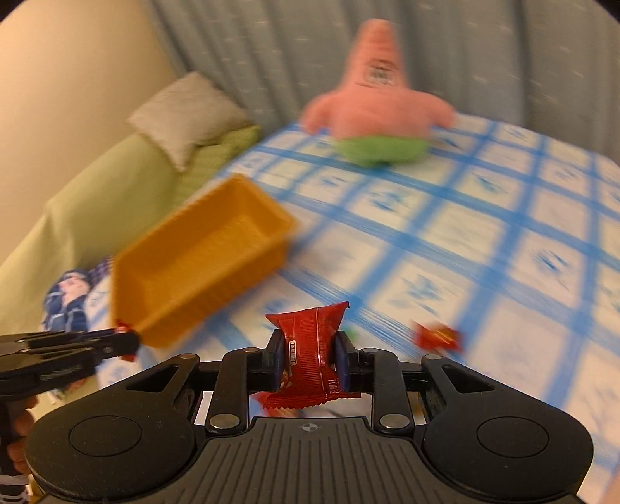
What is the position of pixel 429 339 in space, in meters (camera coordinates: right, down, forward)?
(0.108, 0.063, 0.240)

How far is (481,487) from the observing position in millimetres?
33

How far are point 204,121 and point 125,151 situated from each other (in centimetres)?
40.3

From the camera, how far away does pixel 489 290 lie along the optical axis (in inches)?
10.38

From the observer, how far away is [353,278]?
0.333 metres

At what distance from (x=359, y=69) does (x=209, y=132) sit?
94.0cm

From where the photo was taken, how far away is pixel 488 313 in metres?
0.249

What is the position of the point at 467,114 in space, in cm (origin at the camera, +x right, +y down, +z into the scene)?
(36.8, -35.7, 53.1)

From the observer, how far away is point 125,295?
374 millimetres

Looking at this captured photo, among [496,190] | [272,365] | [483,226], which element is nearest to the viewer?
[272,365]

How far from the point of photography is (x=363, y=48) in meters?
0.351

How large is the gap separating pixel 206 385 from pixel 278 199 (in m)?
0.429

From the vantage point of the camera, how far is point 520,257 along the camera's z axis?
27.2cm

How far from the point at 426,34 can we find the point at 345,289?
0.693 m

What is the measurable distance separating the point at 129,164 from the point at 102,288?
87.3 cm

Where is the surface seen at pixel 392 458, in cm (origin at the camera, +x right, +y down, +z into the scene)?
(1.6, 3.7, 4.5)

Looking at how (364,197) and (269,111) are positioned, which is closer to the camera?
(364,197)

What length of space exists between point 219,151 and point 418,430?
1.115m

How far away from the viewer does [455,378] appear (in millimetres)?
76

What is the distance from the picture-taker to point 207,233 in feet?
1.541

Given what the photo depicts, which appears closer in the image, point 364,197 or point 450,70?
point 364,197

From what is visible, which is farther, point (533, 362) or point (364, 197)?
point (364, 197)

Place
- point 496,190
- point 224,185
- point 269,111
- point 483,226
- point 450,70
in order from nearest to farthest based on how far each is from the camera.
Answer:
point 483,226
point 496,190
point 224,185
point 450,70
point 269,111
